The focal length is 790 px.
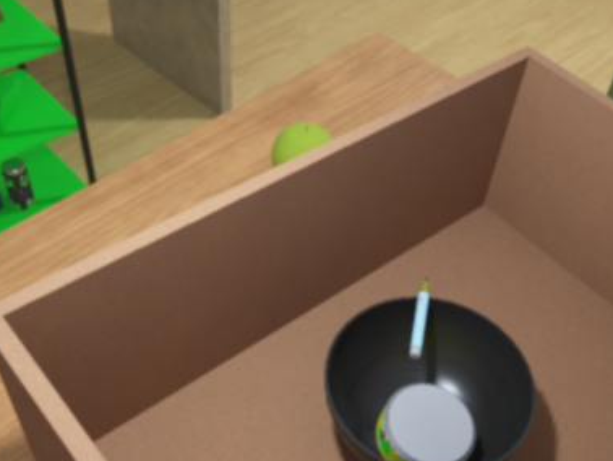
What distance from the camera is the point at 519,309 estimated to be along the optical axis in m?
0.870

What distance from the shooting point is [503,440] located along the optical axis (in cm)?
71.2

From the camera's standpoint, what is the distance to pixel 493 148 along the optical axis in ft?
2.971

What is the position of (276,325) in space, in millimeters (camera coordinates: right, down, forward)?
(-31, 99, 824)

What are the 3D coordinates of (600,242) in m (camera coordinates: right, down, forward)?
(0.323, 0.013, 0.855)

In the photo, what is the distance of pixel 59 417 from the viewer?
1.661ft

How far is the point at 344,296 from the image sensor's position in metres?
0.869

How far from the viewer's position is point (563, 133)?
83.4 cm

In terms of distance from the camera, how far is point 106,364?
0.672m

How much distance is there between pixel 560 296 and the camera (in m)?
0.886

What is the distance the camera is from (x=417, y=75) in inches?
46.16

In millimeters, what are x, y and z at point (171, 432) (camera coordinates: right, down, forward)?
(-127, 189, 743)
